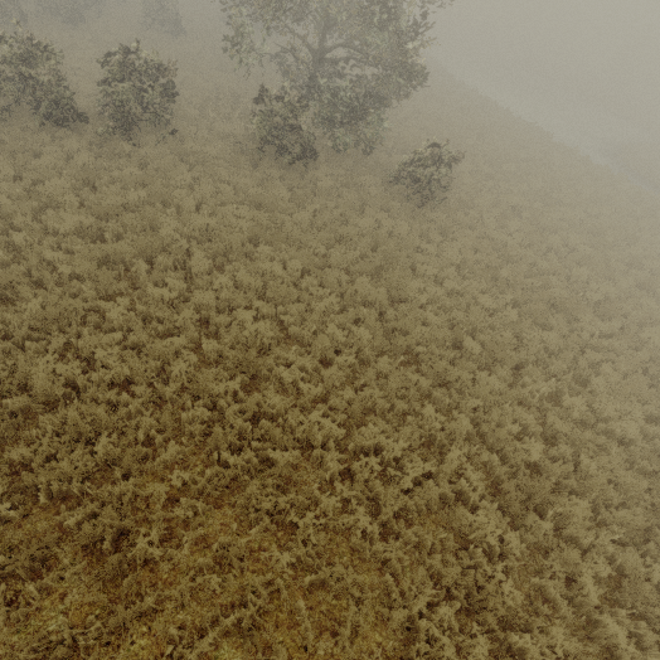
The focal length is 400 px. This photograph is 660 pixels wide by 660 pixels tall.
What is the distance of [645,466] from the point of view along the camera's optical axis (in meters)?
8.98

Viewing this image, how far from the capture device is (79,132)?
1461 centimetres

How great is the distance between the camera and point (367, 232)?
46.4 feet

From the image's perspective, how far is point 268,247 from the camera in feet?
39.3

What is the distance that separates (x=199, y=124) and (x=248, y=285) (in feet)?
36.5

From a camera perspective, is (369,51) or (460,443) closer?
(460,443)

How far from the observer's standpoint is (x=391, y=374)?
9.58m

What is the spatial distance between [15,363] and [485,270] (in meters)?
13.1

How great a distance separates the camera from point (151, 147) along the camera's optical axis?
47.8 feet

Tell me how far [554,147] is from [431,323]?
80.7ft

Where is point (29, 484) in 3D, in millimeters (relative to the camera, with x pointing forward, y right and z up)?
(5774, -4539, -2336)

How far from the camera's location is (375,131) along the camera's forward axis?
647 inches

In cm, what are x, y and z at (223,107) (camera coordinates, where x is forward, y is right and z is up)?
(1963, -510, 1048)

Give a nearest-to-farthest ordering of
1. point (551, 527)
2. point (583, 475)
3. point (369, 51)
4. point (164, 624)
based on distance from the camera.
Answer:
point (164, 624) → point (551, 527) → point (583, 475) → point (369, 51)

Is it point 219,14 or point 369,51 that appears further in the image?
point 219,14

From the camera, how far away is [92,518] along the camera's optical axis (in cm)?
586

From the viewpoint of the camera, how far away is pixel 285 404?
7.91 metres

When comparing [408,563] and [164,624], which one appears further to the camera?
[408,563]

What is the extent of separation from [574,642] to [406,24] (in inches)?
726

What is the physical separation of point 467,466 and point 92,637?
6.49 meters

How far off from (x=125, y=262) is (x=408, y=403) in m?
7.89

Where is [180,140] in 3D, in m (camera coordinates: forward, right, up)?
(16.94, -6.21, 7.78)

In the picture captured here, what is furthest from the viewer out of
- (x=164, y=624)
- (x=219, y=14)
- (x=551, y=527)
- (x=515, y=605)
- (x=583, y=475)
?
(x=219, y=14)
